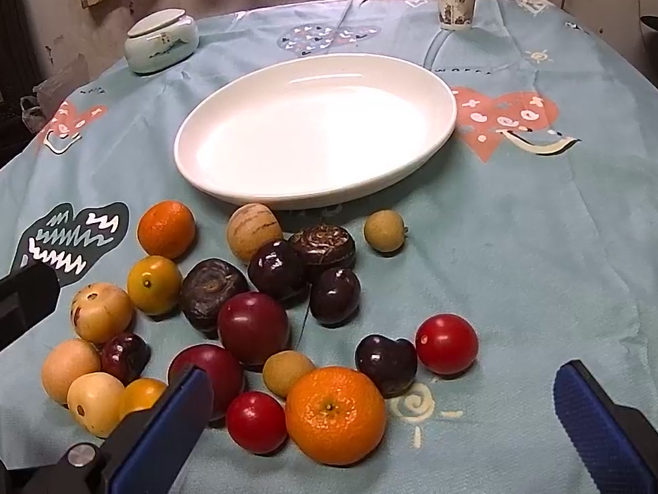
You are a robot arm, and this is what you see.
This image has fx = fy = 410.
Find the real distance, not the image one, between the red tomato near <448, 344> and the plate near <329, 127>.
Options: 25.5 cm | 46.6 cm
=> 25.5 cm
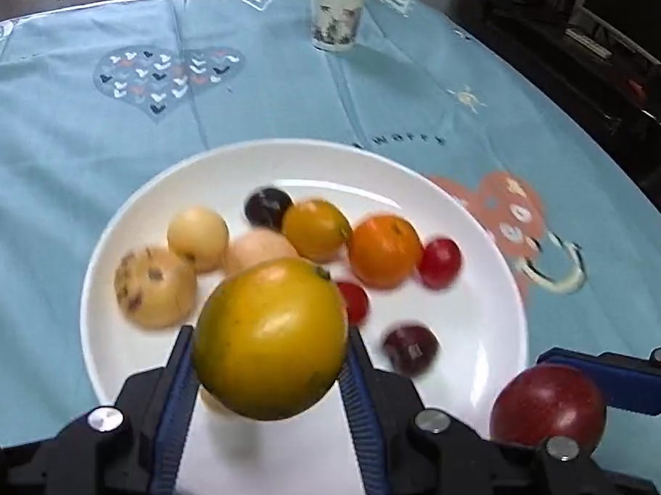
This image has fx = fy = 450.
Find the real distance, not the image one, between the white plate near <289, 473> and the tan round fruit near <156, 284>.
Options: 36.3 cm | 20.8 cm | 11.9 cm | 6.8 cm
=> 11.9 cm
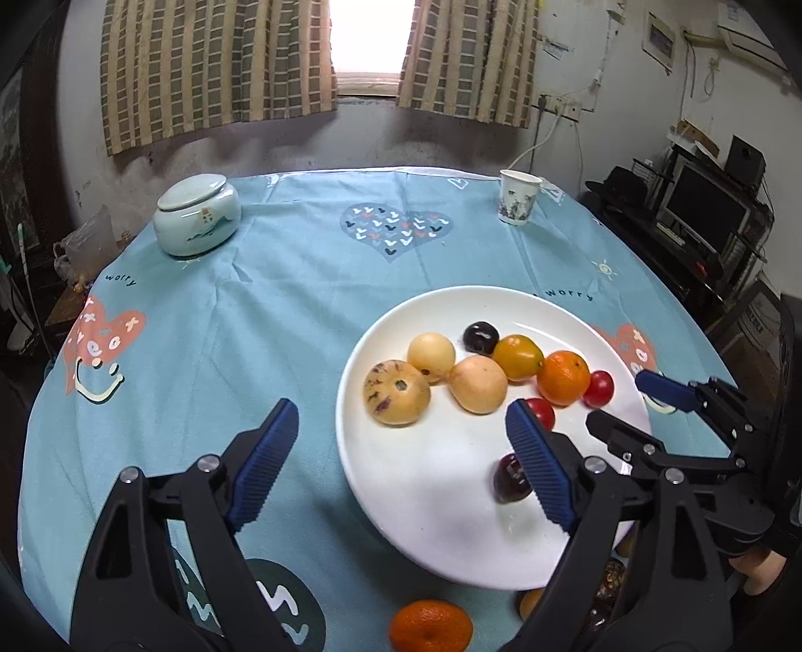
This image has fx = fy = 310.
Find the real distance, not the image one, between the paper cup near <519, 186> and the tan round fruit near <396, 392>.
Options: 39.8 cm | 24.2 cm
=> 39.8 cm
